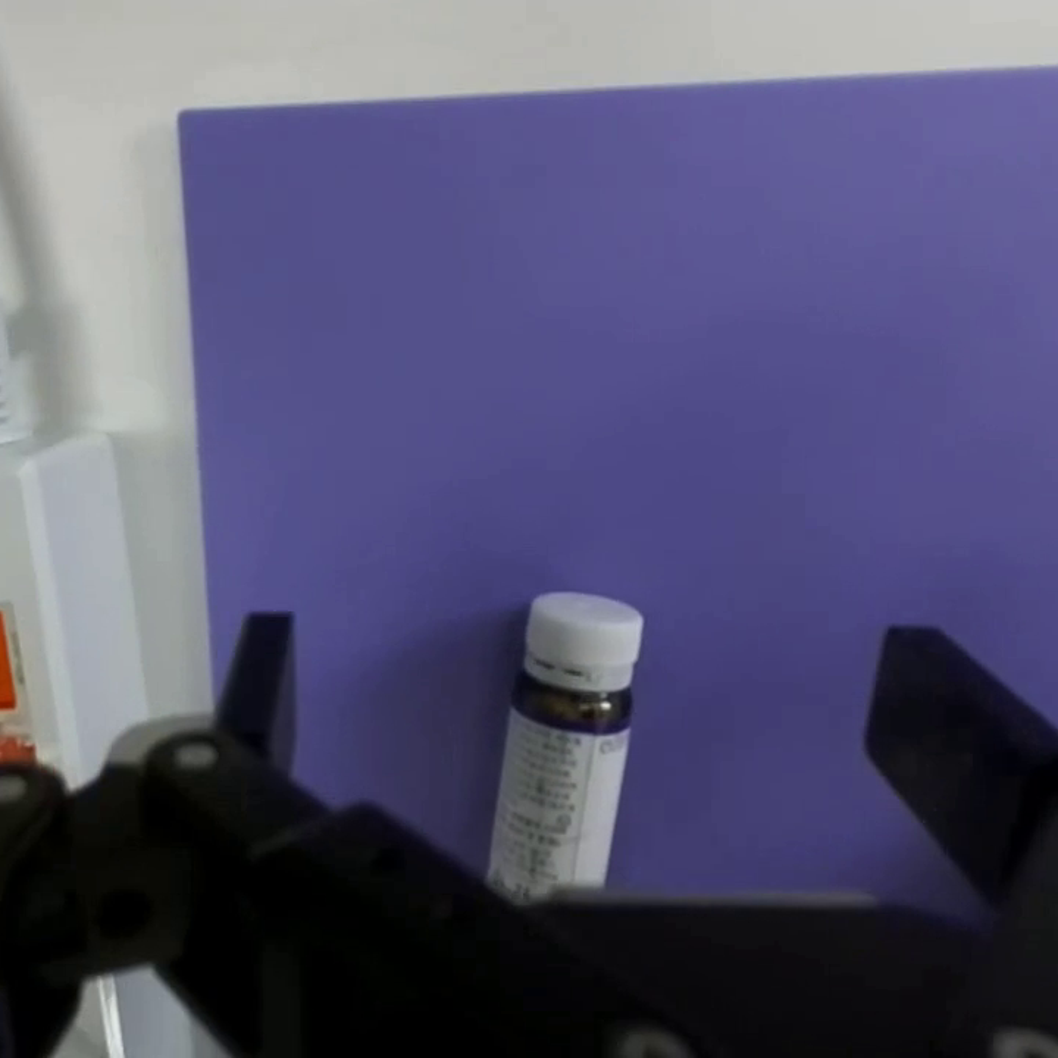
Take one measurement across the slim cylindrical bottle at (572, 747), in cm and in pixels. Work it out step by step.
Real span ≈ 2.3 cm
Edge pixels: (506, 738), (627, 756)
Span in the image = √((627 - 506)² + (756 - 738)²) = 122 px
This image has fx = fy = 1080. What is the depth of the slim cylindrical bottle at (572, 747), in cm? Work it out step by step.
Distance from the camera = focal length × real span / span in the image = 1080 × 2.3 / 122 = 20.4 cm
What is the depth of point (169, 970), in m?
0.116
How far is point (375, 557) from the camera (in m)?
0.227
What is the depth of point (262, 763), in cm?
11.6
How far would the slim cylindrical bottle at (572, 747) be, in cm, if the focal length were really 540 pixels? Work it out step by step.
Distance from the camera = focal length × real span / span in the image = 540 × 2.3 / 122 = 10.2 cm
